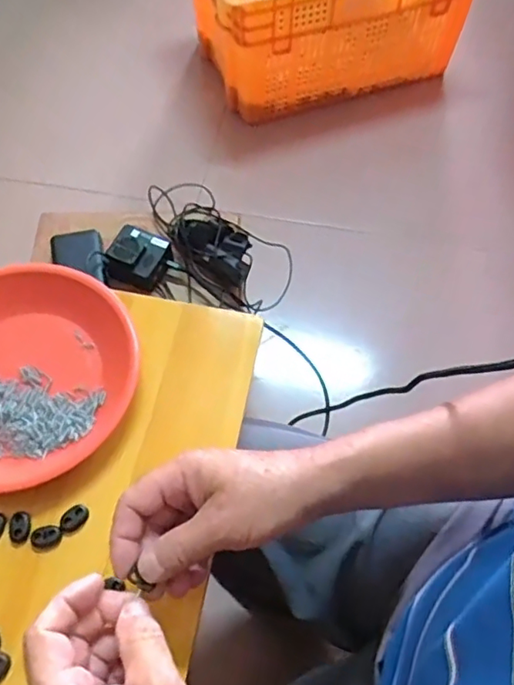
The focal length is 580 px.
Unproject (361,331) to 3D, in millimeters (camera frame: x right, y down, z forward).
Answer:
(259, -27, 1430)

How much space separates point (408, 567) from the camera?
0.50 m

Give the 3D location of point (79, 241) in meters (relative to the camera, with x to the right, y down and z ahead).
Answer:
(-0.264, -0.151, 0.866)

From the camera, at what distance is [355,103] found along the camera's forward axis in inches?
53.61

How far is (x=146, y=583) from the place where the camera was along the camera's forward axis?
0.36m

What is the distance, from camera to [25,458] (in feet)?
1.49

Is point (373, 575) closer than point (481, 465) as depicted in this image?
No

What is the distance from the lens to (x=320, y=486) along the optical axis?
0.36 meters

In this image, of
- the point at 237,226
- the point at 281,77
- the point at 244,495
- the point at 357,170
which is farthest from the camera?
the point at 357,170

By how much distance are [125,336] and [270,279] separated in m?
0.50

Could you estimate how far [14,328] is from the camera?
505 mm

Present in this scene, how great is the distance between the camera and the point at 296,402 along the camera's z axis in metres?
1.05

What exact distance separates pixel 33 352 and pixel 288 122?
108.2cm

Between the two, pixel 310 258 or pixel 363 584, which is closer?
pixel 363 584

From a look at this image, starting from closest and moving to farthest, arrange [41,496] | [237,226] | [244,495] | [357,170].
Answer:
[244,495], [41,496], [237,226], [357,170]

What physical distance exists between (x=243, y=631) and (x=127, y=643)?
0.56 metres

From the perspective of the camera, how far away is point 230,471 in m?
0.36

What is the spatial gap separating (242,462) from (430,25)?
1.25m

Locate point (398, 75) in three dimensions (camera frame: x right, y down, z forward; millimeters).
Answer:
(362, -679, 1453)

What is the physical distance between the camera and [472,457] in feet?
1.24

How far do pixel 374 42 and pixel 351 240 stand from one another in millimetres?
452

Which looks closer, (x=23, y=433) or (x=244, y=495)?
(x=244, y=495)

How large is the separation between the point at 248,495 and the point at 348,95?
1217mm
